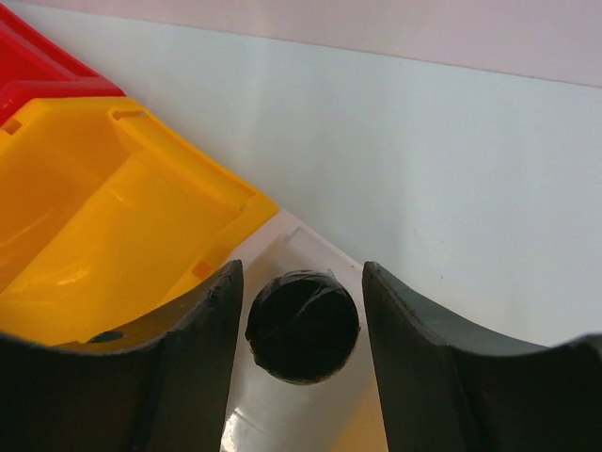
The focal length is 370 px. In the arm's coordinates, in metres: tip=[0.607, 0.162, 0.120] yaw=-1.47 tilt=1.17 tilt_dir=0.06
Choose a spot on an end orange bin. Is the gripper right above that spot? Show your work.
End orange bin: at (119, 217)
Going straight down, the gripper lands at: (302, 269)
Gap right in the image ≈ -0.114 m
Gap up in the image ≈ 0.049 m
Image right, in the arm's axes = (cos(yaw), sin(yaw)) = (cos(-1.47), sin(-1.47)) = (0.101, -0.995)
Image up, in the arm's axes = (-sin(yaw), cos(yaw)) = (0.995, 0.101)
Move = gap right × image right + gap up × image up = -0.114 × (0.101, -0.995) + 0.049 × (0.995, 0.101) = (0.037, 0.118) m
New position = tip + move = (0.607, 0.162) + (0.037, 0.118) = (0.644, 0.280) m
Length of the move = √(0.037² + 0.118²) = 0.124 m
Lined up (within 0.02 m)? 0.124 ≥ 0.02, so no
